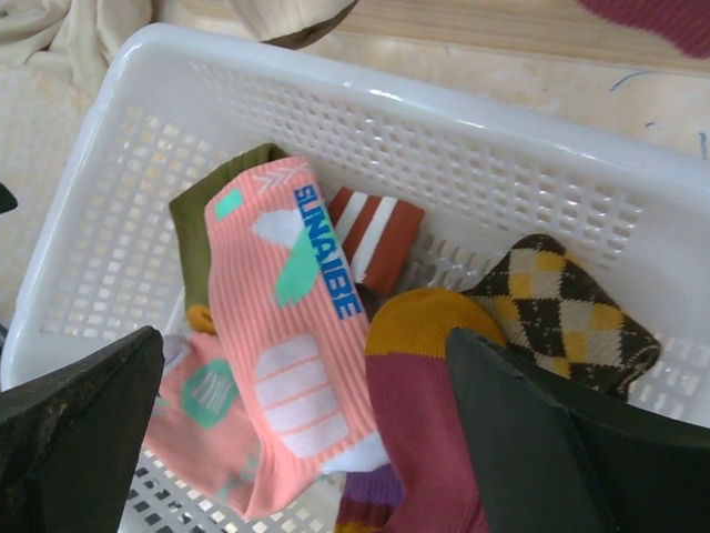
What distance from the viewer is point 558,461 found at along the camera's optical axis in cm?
8.6

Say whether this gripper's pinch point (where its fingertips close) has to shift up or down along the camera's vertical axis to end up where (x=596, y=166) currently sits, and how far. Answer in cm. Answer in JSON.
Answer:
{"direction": "up", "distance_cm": 5.6}

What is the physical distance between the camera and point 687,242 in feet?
0.55

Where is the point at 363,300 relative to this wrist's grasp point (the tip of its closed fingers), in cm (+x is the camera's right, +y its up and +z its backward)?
(1.9, 0.3, -11.0)

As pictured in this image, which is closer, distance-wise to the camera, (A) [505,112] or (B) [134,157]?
(A) [505,112]

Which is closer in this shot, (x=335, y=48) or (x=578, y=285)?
(x=578, y=285)

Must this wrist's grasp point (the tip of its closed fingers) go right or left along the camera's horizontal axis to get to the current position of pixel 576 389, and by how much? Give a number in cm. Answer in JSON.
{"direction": "right", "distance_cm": 5.9}

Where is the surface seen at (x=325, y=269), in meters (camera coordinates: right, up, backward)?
(-0.016, -0.001, -0.255)

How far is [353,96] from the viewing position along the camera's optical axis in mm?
215

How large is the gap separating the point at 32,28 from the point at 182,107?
8.38 inches

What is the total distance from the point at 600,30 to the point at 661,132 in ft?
0.20

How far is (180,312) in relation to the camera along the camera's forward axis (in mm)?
369

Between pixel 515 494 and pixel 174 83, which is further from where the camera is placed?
pixel 174 83

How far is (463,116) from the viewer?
0.19 m

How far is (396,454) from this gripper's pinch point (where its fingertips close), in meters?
0.11

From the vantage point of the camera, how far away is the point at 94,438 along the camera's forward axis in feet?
0.32

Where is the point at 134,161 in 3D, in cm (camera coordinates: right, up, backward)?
(-14.8, 7.1, -31.2)

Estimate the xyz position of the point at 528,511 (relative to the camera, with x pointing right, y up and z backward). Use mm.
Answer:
(35, -49, -97)

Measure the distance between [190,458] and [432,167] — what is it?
0.22 m

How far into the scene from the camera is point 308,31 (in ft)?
0.77

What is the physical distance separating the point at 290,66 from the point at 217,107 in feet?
0.37

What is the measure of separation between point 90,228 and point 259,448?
0.18 metres

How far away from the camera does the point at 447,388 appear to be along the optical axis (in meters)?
0.21

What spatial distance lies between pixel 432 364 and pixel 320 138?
0.483ft

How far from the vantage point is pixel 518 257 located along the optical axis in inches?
8.89

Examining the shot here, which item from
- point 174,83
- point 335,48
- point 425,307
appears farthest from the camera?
point 335,48

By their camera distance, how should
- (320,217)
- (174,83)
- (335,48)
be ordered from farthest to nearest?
(335,48) → (174,83) → (320,217)
